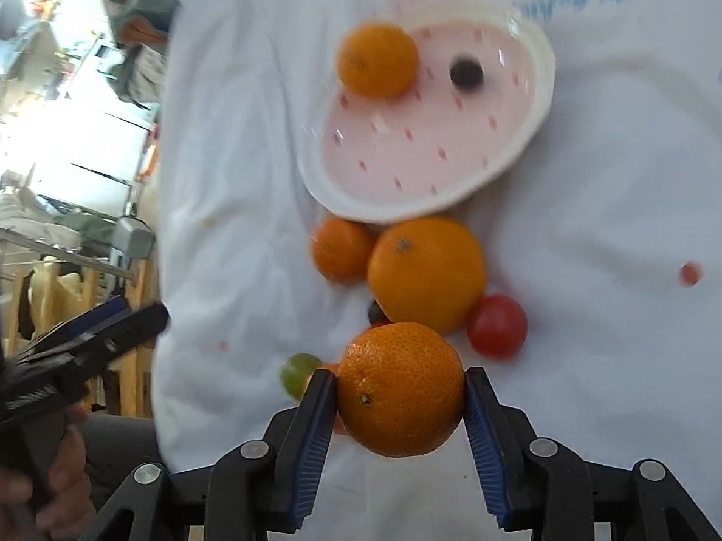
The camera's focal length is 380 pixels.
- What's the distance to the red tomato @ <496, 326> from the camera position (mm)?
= 172
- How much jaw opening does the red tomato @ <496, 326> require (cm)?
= 2.9
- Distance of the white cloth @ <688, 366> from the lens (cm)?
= 12.5
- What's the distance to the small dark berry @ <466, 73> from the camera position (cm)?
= 22.3
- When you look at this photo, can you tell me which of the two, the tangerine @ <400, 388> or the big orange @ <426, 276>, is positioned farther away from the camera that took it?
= big orange
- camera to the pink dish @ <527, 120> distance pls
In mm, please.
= 189
